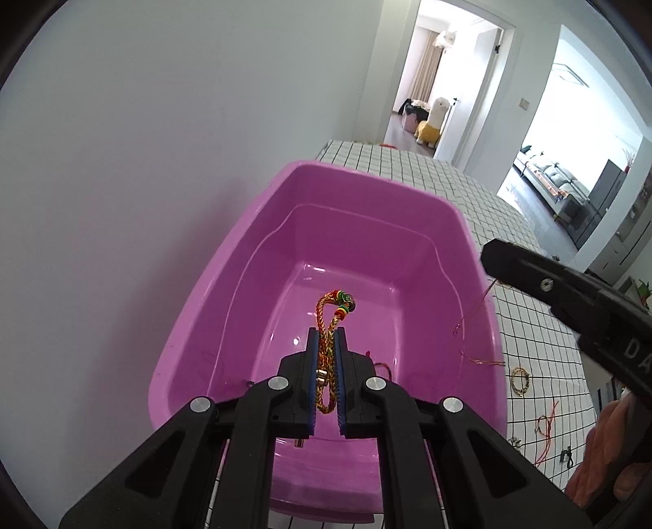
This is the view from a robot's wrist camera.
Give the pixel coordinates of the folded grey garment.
I can't spot any folded grey garment.
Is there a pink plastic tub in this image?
yes
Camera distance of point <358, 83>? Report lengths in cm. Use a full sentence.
The estimated depth of point <358, 83> from the camera is 114.1 cm.
